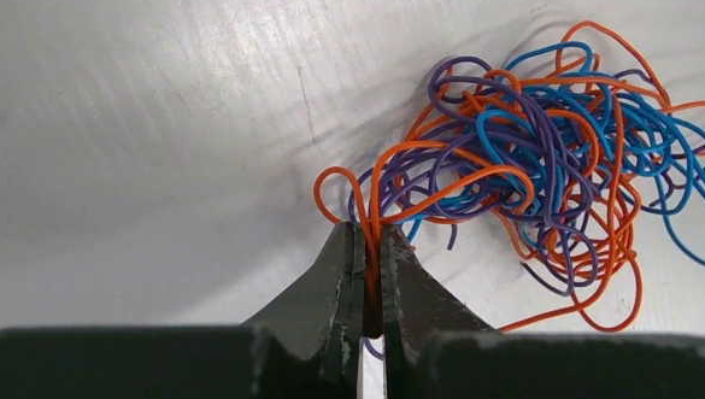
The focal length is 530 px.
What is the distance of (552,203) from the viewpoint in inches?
6.66

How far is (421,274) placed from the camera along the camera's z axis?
0.10m

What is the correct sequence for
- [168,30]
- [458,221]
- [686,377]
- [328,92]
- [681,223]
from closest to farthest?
1. [686,377]
2. [168,30]
3. [328,92]
4. [458,221]
5. [681,223]

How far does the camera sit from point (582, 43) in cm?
19.3

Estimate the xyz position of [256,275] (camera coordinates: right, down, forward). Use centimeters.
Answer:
(-3.1, 2.4, 17.2)

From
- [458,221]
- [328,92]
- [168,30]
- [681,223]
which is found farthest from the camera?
[681,223]

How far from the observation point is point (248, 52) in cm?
15.3

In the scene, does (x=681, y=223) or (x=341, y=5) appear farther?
(x=681, y=223)

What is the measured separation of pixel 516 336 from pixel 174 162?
13.6cm

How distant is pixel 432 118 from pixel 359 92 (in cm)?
2.8

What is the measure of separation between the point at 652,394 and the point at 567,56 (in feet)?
0.63

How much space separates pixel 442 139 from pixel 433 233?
38mm

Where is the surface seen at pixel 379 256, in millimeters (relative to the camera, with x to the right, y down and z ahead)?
(6, 13, 118)

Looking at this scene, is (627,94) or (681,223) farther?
(681,223)

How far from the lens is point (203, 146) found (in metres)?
0.15

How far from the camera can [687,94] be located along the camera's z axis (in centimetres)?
23.5

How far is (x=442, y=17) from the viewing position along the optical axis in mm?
175

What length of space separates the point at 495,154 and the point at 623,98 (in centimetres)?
6.8

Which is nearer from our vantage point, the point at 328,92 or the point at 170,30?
the point at 170,30

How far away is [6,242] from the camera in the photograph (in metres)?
0.14

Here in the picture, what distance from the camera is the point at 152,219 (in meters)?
0.15

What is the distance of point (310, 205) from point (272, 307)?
0.09m

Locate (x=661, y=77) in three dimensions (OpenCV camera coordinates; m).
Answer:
(0.138, -0.054, 0.224)
